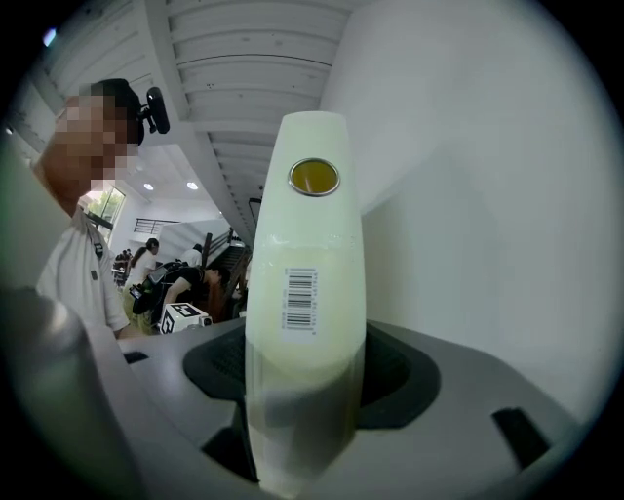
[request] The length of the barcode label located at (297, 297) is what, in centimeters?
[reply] 3.7 cm.
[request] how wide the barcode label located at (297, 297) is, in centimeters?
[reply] 1.7 cm.
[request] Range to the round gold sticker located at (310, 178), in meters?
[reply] 0.094 m.
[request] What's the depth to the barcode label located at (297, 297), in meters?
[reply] 0.074 m.
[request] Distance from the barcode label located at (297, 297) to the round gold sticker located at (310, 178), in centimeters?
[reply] 7.5 cm.
